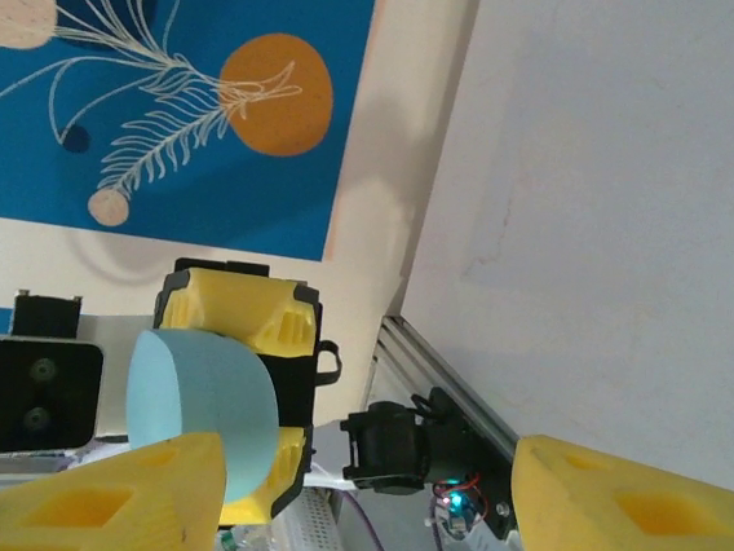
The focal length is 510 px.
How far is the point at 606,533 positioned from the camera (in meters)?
0.060

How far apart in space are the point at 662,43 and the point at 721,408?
0.284 meters

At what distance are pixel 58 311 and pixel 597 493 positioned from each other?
0.663 ft

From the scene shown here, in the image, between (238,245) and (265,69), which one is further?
(238,245)

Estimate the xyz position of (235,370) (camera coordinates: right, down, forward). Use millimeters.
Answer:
(-33, 24, 128)

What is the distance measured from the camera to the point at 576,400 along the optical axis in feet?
1.460

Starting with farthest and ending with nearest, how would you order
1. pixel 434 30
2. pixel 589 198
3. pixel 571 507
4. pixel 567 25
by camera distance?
pixel 434 30 → pixel 567 25 → pixel 589 198 → pixel 571 507

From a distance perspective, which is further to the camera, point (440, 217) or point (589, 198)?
point (440, 217)

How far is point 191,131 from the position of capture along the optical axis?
67.9 centimetres

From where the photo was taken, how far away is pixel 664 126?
0.394 metres

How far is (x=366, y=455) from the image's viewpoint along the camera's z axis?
500 mm

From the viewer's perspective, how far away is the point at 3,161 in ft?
2.044

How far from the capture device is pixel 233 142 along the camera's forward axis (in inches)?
27.53

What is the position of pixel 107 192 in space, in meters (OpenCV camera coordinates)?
(-0.348, -0.112, 0.670)

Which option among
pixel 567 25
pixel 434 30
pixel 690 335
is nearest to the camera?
pixel 690 335

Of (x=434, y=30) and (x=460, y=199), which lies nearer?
(x=460, y=199)

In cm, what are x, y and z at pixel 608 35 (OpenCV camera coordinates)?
(22.0, -22.0, 46.1)

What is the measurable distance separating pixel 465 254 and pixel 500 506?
0.954 feet

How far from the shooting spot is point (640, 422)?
15.11 inches

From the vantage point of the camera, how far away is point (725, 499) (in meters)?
0.067

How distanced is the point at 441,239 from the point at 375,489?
1.126 feet

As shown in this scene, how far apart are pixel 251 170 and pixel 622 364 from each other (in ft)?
1.742

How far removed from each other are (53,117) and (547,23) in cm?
60.0
